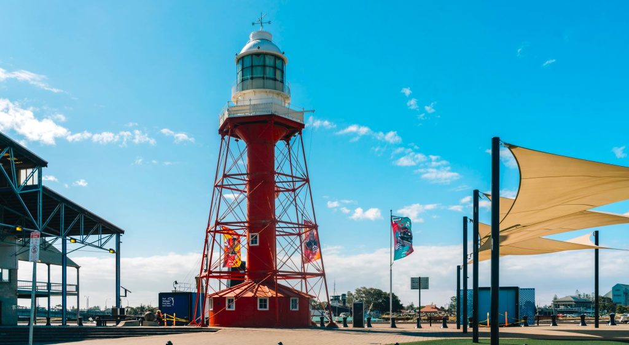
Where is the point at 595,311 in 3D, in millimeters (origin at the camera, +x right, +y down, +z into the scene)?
(15133, 7476, 31562)

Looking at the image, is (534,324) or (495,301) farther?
(534,324)

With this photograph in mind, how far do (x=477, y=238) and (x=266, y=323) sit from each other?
1413cm

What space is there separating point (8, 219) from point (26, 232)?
5.45 feet

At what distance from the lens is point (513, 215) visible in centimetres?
2141

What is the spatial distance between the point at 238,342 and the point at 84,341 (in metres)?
7.69

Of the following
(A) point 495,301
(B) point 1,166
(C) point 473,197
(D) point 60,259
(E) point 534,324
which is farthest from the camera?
(D) point 60,259

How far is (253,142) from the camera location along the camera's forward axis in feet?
110

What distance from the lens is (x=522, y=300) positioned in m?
35.2

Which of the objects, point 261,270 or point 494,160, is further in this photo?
point 261,270

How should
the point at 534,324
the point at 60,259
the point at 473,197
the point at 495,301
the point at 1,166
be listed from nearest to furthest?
the point at 495,301 < the point at 473,197 < the point at 1,166 < the point at 534,324 < the point at 60,259

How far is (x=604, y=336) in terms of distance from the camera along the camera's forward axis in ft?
73.1

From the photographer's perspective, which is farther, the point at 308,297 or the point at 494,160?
the point at 308,297

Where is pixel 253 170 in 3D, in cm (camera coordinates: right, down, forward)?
(-347, -14, 3325)

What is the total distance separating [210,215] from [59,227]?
47.2 ft

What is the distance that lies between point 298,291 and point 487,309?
11.7m

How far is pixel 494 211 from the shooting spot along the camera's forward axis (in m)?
16.2

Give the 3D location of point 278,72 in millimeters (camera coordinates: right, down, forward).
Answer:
(-2138, -5958, 34875)

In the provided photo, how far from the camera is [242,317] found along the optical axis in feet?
100

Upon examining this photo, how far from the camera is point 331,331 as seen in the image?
1072 inches

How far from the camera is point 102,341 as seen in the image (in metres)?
23.4

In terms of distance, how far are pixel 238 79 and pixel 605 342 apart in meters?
24.1

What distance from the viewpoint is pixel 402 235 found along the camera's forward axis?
3397 cm
